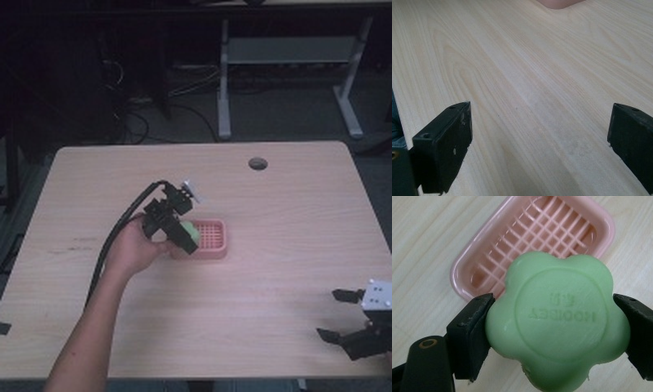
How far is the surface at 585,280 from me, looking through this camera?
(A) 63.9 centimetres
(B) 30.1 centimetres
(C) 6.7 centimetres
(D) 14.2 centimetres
C
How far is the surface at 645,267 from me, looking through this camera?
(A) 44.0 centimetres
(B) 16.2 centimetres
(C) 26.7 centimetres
B
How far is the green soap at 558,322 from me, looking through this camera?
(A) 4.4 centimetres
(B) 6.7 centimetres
B
